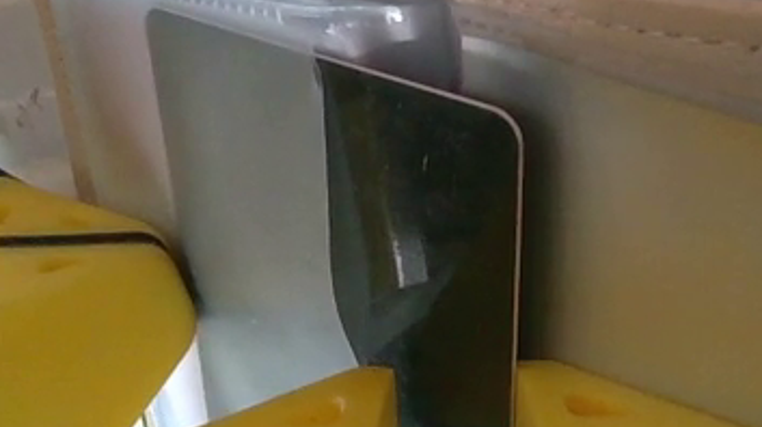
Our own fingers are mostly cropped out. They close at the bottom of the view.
* **in-hand camera vertical offset from the tool axis to the dark card located at (437, 257):** up: 2 cm
* **the dark card located at (437, 257) depth (from camera):** 9 cm
